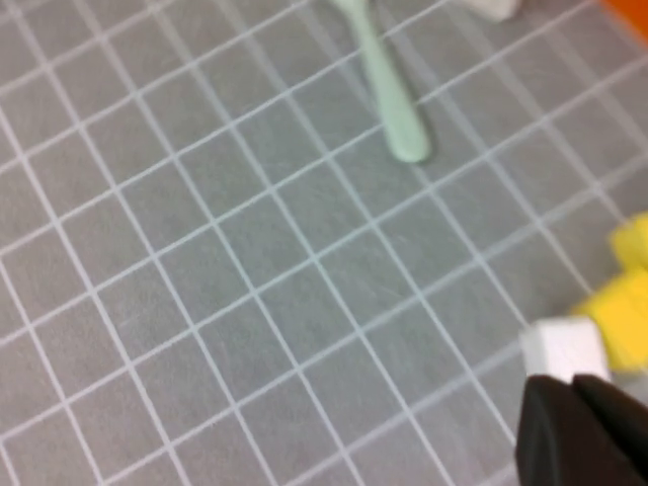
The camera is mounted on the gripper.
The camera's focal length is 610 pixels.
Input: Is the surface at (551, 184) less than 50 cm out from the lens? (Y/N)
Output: Y
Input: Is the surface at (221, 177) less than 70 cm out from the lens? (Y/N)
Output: Y
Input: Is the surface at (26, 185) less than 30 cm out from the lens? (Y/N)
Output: N
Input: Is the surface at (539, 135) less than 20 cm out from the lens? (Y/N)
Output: N
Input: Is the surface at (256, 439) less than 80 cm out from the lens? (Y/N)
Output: Y
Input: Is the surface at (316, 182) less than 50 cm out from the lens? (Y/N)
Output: Y
